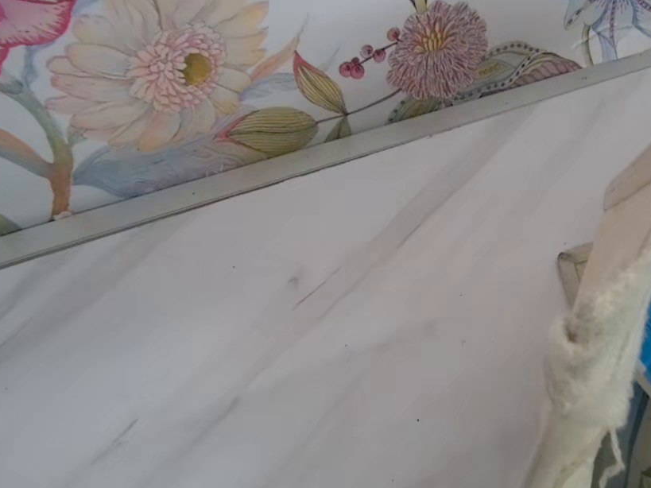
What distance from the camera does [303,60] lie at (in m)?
0.40

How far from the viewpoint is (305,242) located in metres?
0.40

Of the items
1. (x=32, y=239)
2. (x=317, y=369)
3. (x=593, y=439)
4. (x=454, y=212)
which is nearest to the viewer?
(x=593, y=439)

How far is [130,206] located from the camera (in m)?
0.44

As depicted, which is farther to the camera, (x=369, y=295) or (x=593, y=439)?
(x=369, y=295)

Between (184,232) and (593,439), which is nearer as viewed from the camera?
(593,439)

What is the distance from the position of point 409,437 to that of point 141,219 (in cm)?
23.8

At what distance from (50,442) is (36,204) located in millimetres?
154

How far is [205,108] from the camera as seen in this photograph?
410 millimetres

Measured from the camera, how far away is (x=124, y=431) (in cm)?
35.3

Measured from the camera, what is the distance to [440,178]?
0.41 metres

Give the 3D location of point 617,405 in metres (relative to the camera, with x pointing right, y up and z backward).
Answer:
(0.065, -0.034, -0.107)

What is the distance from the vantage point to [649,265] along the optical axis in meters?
0.10

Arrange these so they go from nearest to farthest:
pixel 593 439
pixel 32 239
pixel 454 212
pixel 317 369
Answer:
pixel 593 439 → pixel 317 369 → pixel 454 212 → pixel 32 239

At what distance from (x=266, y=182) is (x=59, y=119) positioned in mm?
123

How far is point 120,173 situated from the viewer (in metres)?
0.43

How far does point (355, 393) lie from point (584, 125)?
0.28 meters

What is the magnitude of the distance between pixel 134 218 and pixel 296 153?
4.68 inches

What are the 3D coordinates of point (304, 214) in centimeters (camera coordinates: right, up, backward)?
(-1.1, 2.0, -41.0)

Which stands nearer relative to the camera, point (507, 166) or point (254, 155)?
point (507, 166)

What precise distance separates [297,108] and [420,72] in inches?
3.93

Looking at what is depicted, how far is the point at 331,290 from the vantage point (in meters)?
0.38

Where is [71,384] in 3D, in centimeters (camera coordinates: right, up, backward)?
(-14.1, -7.9, -37.2)
